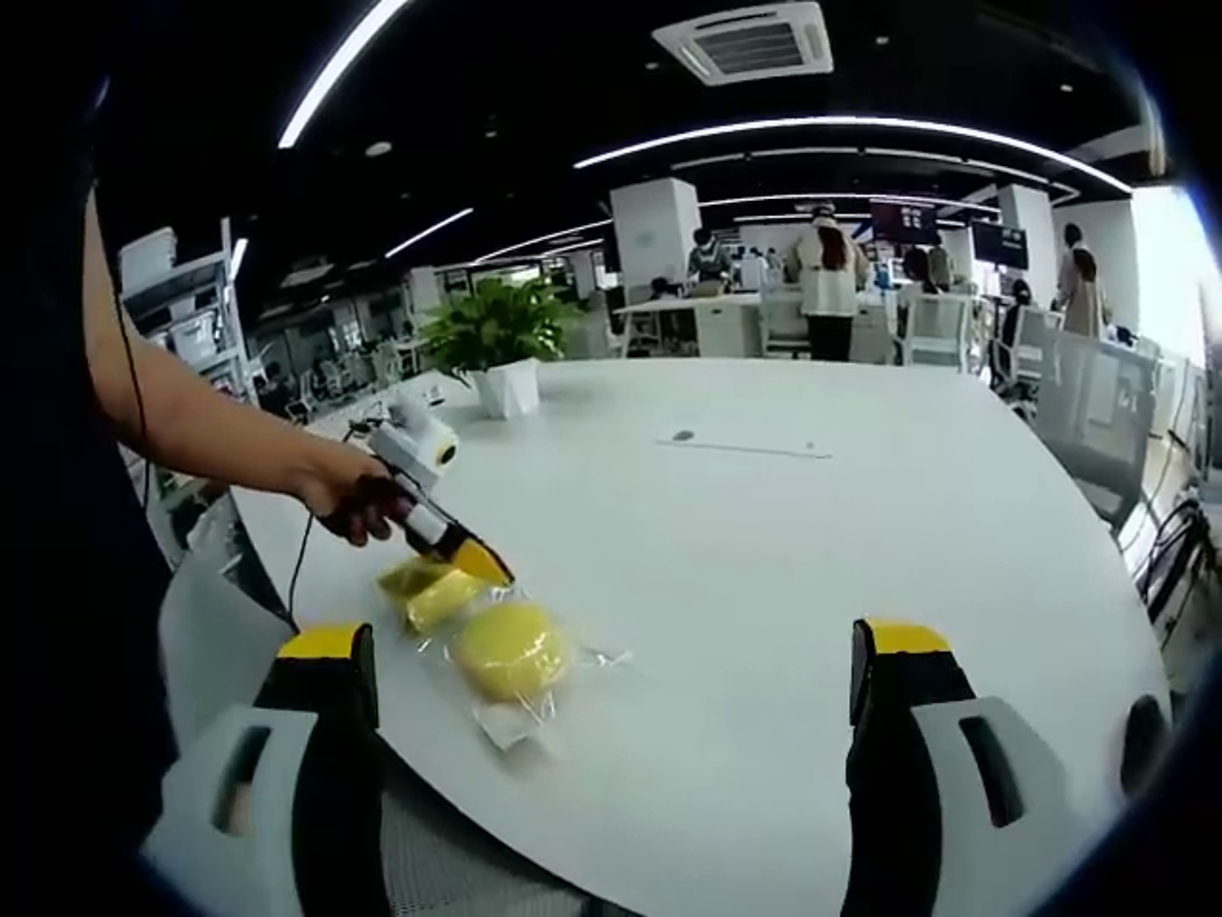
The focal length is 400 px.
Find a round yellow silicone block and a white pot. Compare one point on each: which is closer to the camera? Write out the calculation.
Round yellow silicone block: pixel (510, 650), depth ~ 26.1 cm
White pot: pixel (506, 390), depth ~ 88.3 cm
Comparison: 26.1 < 88.3
Closer to the camera: round yellow silicone block
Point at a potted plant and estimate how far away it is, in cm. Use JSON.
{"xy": [493, 335], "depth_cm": 78.1}
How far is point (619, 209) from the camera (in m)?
5.348
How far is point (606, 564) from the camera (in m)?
0.404
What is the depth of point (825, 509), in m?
0.418
